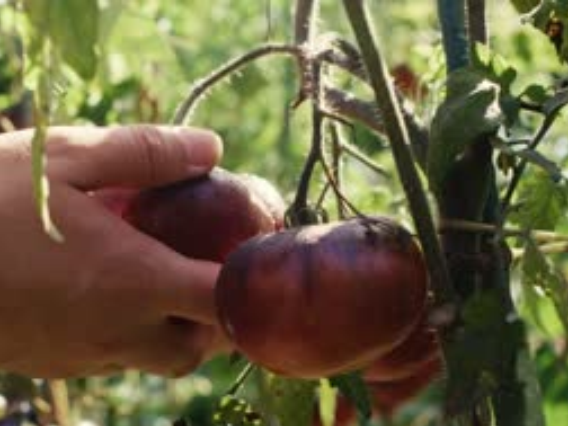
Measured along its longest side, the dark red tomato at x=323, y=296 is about 7.3 cm.
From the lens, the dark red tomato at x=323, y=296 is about 72.9 cm away.
